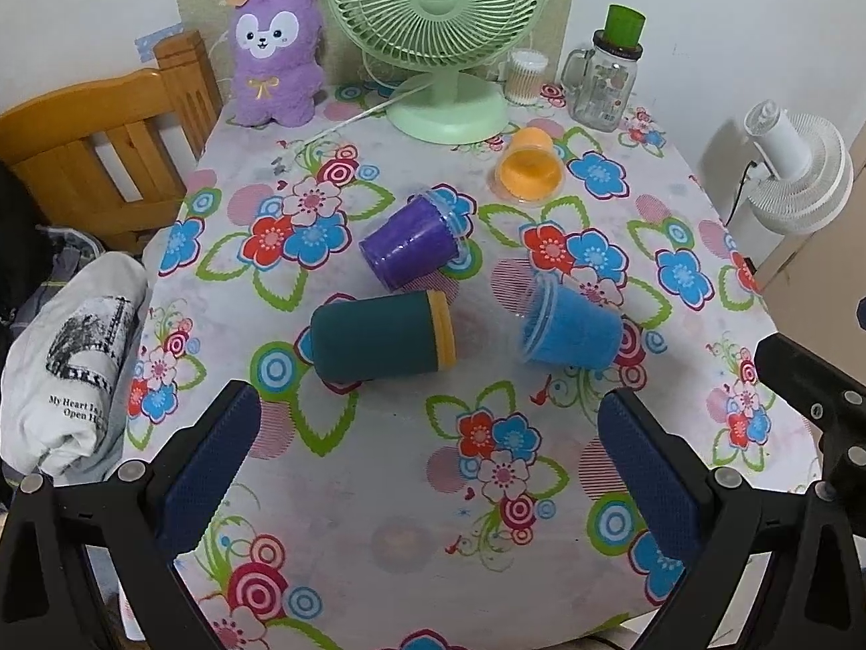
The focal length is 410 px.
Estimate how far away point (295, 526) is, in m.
0.262
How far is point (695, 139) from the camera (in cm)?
75.6
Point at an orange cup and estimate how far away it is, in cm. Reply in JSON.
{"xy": [530, 168], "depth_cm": 47.6}
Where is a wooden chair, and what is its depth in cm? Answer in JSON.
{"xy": [88, 155], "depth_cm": 57.1}
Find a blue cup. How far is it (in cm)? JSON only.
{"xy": [570, 330], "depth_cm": 30.2}
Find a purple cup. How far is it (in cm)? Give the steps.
Location: (413, 240)
Endpoints: (371, 269), (446, 218)
Size in the image = √((446 - 371)² + (269 - 218)²) = 91 px
Physical size ≈ 7.9 cm
Distance = focal length × physical size / size in the image = 410 × 7.9 / 91 = 35.6 cm
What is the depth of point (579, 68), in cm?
51.4
